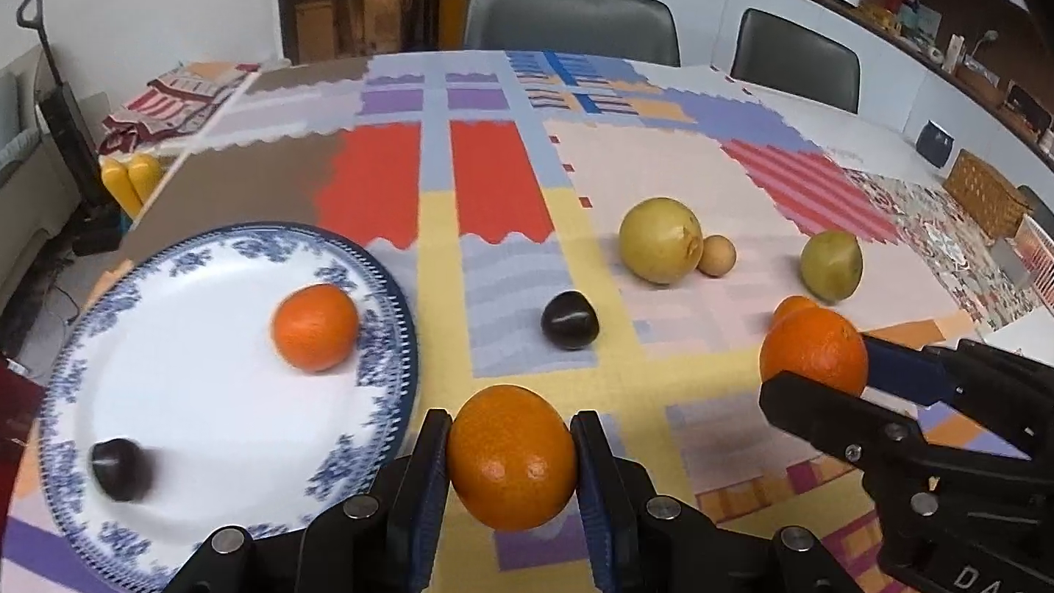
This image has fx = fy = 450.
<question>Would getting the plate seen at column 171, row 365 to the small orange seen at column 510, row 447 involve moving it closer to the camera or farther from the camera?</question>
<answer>Closer</answer>
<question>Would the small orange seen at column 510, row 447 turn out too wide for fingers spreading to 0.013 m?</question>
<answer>Yes</answer>
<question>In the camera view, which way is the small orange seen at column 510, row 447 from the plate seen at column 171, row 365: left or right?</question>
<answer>Right</answer>
